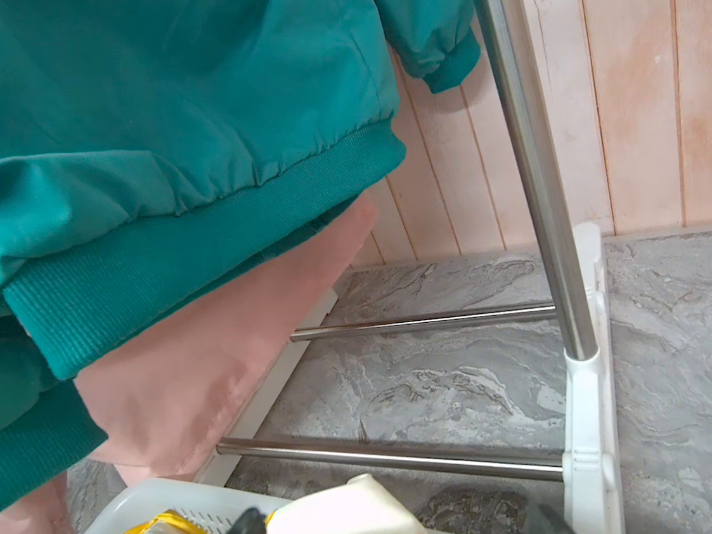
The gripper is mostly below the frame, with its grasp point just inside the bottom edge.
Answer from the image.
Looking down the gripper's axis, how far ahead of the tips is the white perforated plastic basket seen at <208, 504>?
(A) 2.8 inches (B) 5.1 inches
(B)
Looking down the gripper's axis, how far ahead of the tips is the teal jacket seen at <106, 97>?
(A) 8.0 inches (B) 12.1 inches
(A)
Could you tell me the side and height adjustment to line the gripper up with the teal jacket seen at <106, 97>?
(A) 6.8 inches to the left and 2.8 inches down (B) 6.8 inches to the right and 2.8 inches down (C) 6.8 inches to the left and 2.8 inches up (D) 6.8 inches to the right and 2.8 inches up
(C)
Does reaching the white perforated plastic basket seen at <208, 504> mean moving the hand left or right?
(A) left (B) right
(A)
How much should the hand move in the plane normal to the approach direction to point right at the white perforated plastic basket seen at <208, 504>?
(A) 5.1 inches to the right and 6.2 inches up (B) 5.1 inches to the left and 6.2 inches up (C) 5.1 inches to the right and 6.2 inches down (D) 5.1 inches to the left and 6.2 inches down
(D)
